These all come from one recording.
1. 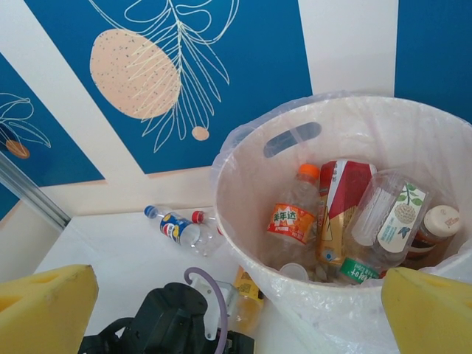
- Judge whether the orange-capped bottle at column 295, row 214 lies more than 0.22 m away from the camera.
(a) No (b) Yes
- (b) Yes
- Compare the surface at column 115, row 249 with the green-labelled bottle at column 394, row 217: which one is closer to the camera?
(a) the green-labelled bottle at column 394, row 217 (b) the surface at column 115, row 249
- (a) the green-labelled bottle at column 394, row 217
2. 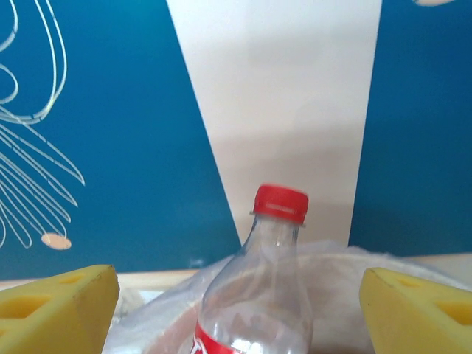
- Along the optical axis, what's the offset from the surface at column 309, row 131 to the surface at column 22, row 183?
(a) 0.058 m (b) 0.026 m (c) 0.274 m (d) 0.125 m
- (a) 0.058 m
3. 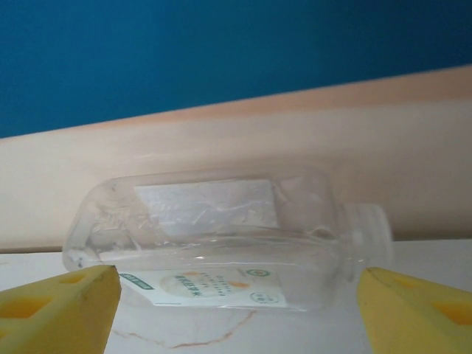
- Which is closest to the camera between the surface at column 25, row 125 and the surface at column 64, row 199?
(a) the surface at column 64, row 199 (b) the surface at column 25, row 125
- (b) the surface at column 25, row 125
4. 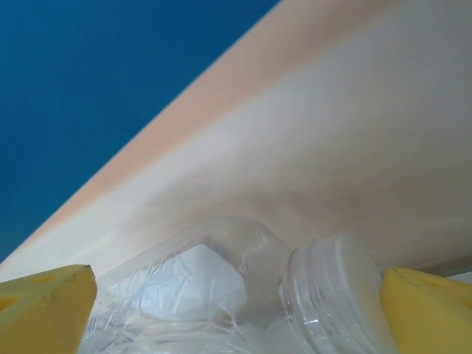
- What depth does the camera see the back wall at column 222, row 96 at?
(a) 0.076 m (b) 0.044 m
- (a) 0.076 m
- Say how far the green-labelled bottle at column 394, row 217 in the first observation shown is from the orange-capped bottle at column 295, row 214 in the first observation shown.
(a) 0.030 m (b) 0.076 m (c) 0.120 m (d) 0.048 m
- (c) 0.120 m
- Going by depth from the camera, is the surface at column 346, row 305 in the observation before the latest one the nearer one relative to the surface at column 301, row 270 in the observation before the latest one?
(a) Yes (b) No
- (b) No
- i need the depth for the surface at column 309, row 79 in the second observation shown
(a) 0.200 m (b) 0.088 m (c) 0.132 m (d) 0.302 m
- (a) 0.200 m
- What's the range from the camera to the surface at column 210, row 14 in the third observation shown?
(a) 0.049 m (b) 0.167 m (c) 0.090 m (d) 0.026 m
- (c) 0.090 m
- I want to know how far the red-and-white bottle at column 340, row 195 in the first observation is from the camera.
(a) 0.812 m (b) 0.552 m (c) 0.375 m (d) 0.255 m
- (c) 0.375 m
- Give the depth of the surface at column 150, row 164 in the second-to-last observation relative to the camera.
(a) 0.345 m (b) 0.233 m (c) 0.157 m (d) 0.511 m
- (c) 0.157 m
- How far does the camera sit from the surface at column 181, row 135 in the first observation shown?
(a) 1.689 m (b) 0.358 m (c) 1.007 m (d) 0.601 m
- (d) 0.601 m
